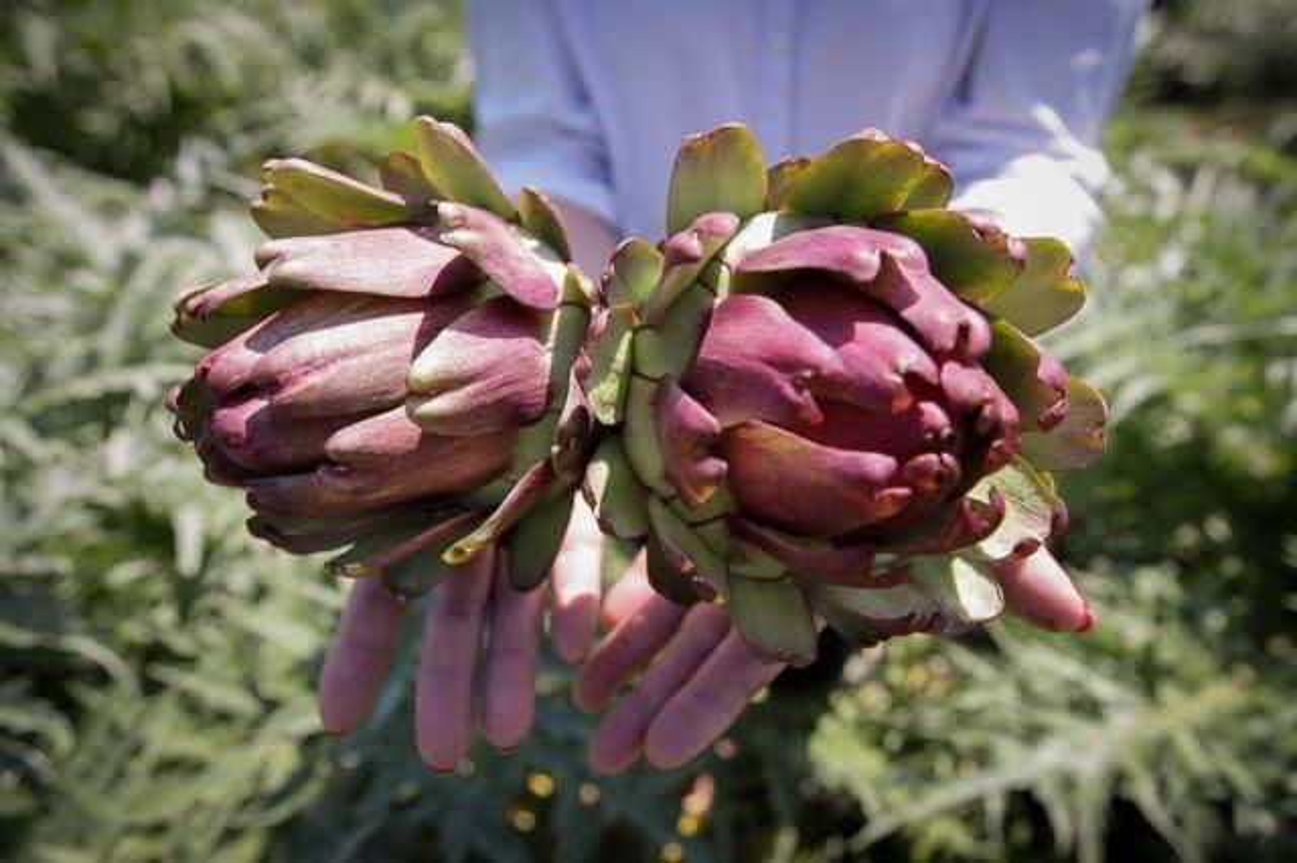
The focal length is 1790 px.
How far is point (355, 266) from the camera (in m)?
0.410
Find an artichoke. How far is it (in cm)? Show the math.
Location: (833, 394)
Edge pixels: (679, 150), (971, 624)
Span in the image = √((971 − 679)² + (624 − 150)²) = 557 px
Physical span ≈ 12.4 cm
Distance = focal length × physical span / span in the image = 1790 × 12.4 / 557 = 39.8 cm
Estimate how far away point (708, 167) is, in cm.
41.0
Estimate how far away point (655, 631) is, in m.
0.502
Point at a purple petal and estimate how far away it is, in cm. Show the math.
Location: (384, 468)
Edge pixels: (250, 493), (511, 444)
Span in the image = √((511 − 250)² + (493 − 444)²) = 266 px
Physical span ≈ 6.0 cm
Distance = focal length × physical span / span in the image = 1790 × 6.0 / 266 = 40.4 cm
